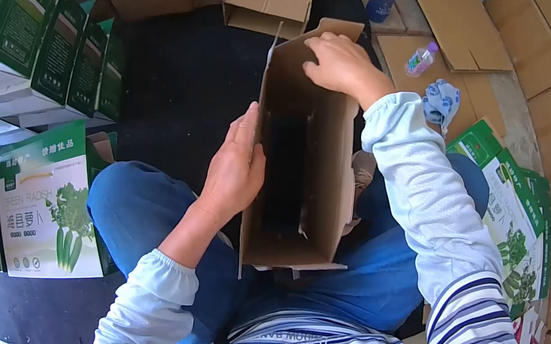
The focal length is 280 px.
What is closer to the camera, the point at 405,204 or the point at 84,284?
the point at 405,204

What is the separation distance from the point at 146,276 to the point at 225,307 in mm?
170

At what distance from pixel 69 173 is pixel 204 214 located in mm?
393

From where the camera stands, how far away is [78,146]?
18.93 inches

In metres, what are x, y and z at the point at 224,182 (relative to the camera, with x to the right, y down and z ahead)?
(-0.060, 0.013, 0.322)

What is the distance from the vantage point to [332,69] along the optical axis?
0.31 meters

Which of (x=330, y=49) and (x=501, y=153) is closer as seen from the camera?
(x=330, y=49)

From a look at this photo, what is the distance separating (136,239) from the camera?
0.31 meters

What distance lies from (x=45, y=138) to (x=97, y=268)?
0.32 m

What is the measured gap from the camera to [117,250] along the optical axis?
1.015 feet

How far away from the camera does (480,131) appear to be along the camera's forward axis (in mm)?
754

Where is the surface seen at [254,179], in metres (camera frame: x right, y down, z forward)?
(-0.025, 0.009, 0.331)

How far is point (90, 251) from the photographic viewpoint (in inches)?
17.98

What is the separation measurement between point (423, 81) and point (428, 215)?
0.75m

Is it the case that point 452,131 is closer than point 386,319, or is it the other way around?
point 386,319

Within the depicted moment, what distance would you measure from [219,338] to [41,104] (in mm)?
725

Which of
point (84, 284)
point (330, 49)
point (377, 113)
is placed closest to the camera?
point (377, 113)

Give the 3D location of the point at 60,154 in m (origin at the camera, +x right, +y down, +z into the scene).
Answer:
(-0.470, -0.029, 0.475)

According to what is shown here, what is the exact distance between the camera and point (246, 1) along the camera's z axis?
69.3cm

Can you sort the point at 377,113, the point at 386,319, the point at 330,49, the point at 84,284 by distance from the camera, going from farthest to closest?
the point at 84,284 > the point at 386,319 > the point at 330,49 > the point at 377,113

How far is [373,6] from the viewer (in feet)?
2.52

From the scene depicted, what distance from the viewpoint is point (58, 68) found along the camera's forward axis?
1.472 feet

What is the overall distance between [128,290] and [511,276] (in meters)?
0.99
